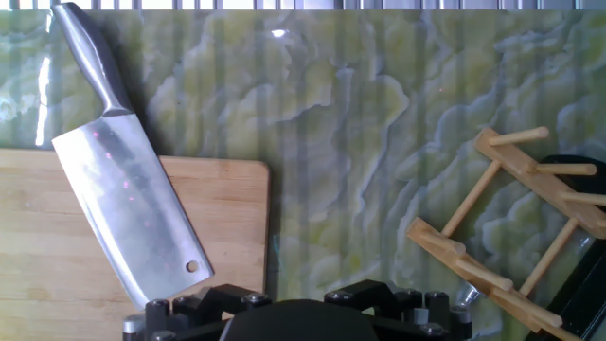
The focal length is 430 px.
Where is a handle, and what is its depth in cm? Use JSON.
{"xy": [89, 47], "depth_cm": 39.5}
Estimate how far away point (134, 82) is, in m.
0.420
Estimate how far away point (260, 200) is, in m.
0.407
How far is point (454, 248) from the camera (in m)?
0.409
